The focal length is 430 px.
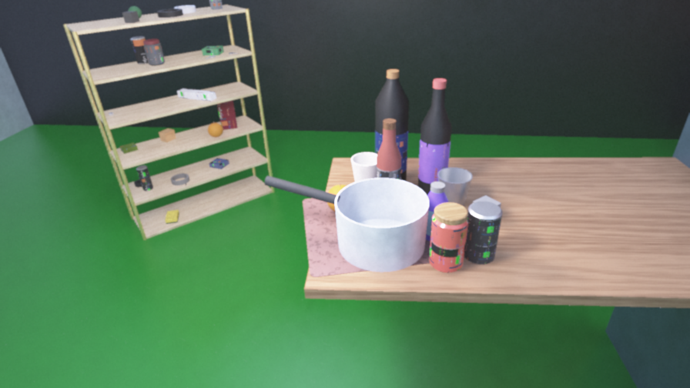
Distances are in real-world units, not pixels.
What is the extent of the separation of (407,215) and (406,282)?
0.199 m

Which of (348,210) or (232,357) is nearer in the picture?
(348,210)

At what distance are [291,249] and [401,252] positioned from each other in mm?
1386

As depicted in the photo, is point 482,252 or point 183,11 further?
point 183,11

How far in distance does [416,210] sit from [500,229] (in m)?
0.208

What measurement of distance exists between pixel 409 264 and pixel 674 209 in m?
0.696

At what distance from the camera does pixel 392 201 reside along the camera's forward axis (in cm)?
103.2

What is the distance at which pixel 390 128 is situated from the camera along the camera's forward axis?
99.8 cm

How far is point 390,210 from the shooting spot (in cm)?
104.6

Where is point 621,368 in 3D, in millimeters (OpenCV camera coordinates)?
(986, 621, 1543)

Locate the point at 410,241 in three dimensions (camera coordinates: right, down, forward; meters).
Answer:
(0.132, 0.096, 0.877)

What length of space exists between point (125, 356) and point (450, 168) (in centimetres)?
143.2

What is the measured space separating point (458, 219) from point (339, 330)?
3.514ft

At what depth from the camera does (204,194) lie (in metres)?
2.696

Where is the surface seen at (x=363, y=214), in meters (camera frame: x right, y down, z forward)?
(0.044, 0.049, 1.047)

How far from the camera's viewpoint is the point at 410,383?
1522 mm

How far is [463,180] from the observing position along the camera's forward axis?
43.42 inches

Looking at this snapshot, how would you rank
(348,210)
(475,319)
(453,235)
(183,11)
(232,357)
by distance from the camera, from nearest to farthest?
(453,235) < (348,210) < (232,357) < (475,319) < (183,11)

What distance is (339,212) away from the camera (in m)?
0.891

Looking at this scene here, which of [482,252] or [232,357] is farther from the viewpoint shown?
[232,357]

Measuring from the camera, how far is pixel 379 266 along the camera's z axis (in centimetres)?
89.4

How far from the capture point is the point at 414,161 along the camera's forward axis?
4.381ft

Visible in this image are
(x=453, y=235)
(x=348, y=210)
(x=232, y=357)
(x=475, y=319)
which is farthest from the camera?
(x=475, y=319)
